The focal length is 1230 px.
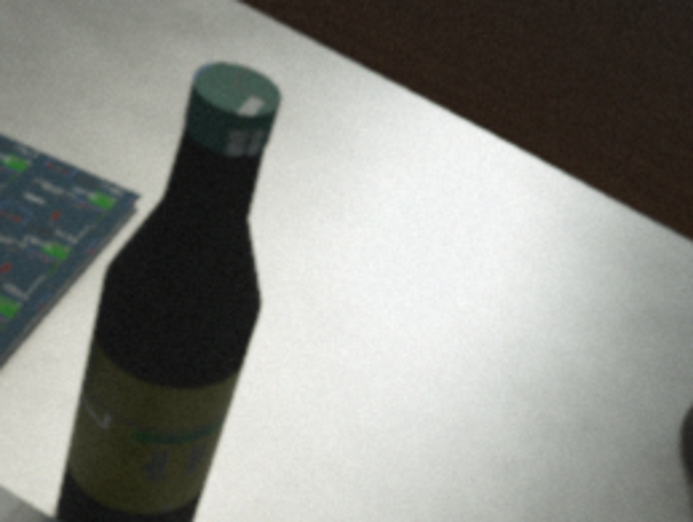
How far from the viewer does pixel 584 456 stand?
0.67 m

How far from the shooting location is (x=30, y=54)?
81.2 centimetres

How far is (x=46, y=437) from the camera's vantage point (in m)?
0.59

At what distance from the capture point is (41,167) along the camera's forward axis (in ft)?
2.34
